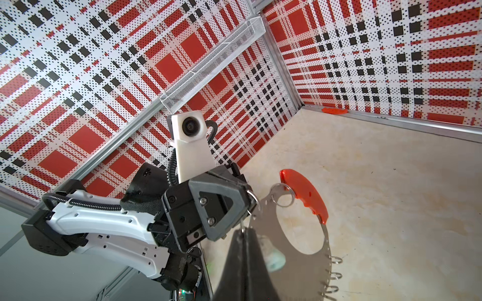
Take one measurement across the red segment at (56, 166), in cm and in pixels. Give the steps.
True size: about 6.9 cm
Opposite edges: (52, 173), (64, 155)
Apparent size = sqrt((64 - 52)^2 + (173 - 155)^2) = 22 px
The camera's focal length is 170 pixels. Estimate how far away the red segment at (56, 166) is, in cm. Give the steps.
Depth = focal length * true size / apparent size = 170 * 6.9 / 22 = 53.3 cm
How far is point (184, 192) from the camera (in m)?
0.185
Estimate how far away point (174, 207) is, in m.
0.178
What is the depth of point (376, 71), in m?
0.509
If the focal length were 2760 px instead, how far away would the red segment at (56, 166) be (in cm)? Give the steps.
Depth = focal length * true size / apparent size = 2760 * 6.9 / 22 = 865.6 cm
